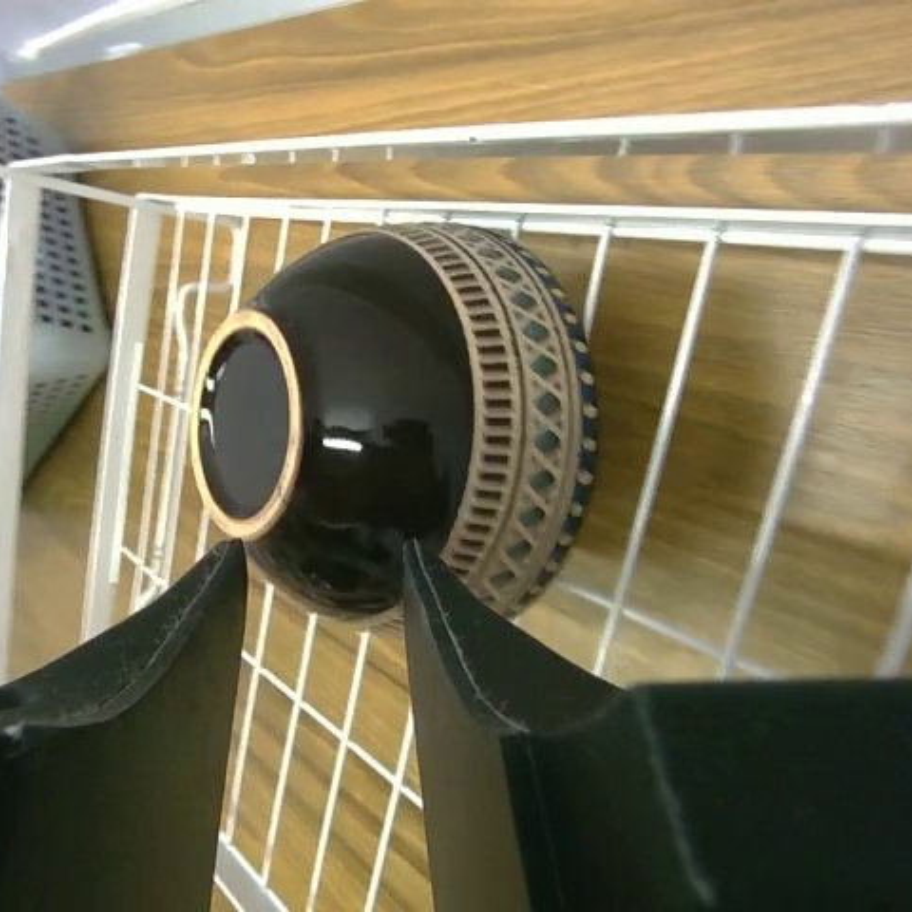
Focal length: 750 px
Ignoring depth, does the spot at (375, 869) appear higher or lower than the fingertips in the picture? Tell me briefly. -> In the picture, the spot at (375, 869) appears lower than the fingertips.
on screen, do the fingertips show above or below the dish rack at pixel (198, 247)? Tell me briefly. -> In the 2D image, the fingertips are below the dish rack at pixel (198, 247).
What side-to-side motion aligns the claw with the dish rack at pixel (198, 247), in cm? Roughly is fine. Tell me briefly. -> Should be 8 centimeters left.
